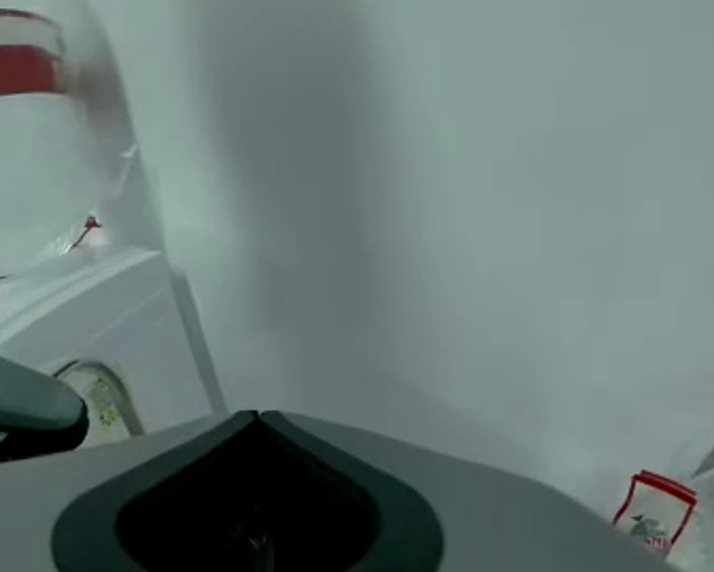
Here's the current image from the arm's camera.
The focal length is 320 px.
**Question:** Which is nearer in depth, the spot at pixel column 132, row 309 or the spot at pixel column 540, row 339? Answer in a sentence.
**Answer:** That's the spot at pixel column 132, row 309.

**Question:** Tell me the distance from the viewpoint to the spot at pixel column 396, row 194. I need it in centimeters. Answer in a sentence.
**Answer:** It's roughly 33.7 centimeters from the lens.

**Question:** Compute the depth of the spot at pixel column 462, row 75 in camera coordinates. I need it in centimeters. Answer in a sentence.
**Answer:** That's 27.9 centimeters.

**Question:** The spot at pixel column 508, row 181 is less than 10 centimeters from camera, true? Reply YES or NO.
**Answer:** NO

